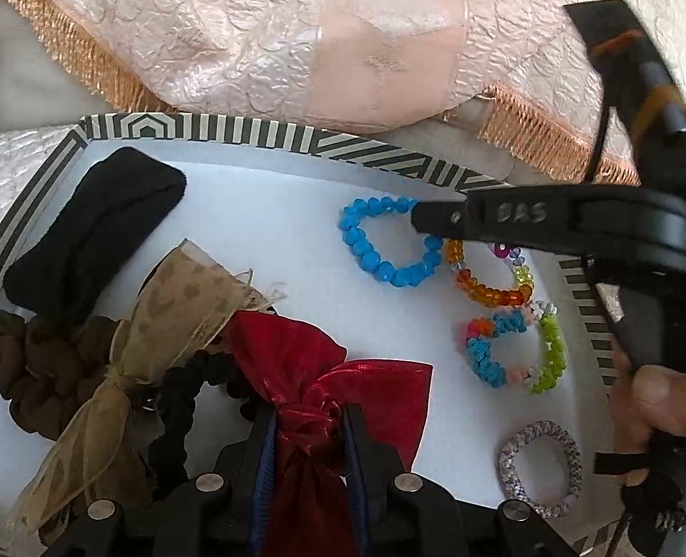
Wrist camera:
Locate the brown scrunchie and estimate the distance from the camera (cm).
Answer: [38, 363], 9 cm
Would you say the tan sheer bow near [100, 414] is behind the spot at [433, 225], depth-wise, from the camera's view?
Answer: no
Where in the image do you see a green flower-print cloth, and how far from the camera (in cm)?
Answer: not found
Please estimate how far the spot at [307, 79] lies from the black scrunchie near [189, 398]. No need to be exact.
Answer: 21 cm
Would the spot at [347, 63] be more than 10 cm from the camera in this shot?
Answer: yes
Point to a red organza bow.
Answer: [304, 369]
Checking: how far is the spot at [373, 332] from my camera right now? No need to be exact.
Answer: 16 cm
